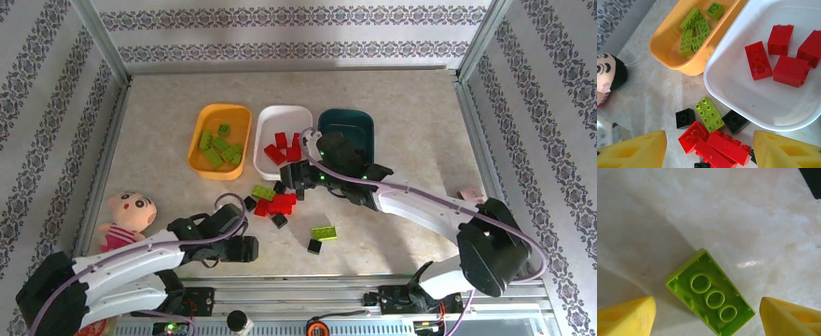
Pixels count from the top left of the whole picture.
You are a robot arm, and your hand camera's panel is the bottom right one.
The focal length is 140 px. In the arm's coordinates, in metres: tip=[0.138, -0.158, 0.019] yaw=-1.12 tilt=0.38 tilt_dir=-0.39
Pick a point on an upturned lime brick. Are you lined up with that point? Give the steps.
Upturned lime brick: at (711, 299)
Where the gripper would land: (707, 303)
Gap right in the image ≈ 0.002 m
Gap up in the image ≈ 0.004 m
Image right, in the arm's axes = (cos(yaw), sin(yaw)) = (cos(-1.12), sin(-1.12)) = (0.436, -0.900)
Image up, in the arm's axes = (-sin(yaw), cos(yaw)) = (0.900, 0.436)
Move = gap right × image right + gap up × image up = 0.002 × (0.436, -0.900) + 0.004 × (0.900, 0.436) = (0.004, 0.000) m
Target = tip + move = (0.138, -0.158) + (0.004, 0.000) = (0.142, -0.158) m
Length of the move = √(0.004² + 0.000²) = 0.004 m
Lined up (within 0.02 m)? 0.004 < 0.02, so yes
